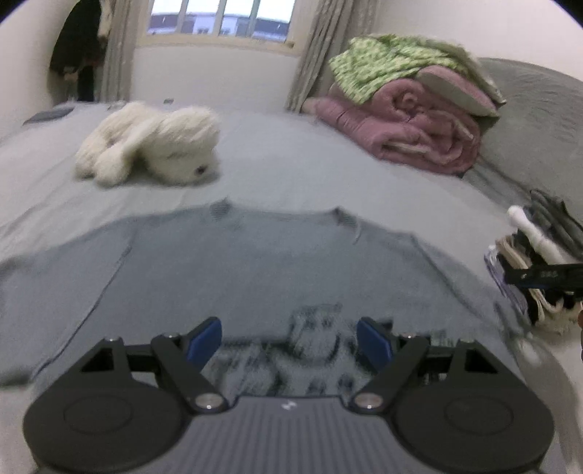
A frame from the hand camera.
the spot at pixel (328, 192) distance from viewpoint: 46 cm
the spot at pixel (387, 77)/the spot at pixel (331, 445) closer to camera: The spot at pixel (331, 445)
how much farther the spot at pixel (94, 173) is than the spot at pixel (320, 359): 14 cm
